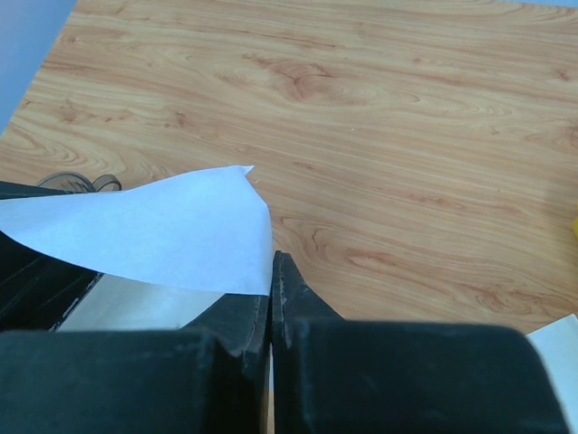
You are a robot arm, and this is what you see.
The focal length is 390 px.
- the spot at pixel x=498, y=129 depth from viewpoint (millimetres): 416
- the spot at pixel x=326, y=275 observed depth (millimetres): 407
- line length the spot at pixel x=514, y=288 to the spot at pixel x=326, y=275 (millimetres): 176
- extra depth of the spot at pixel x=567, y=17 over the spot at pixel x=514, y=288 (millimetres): 68
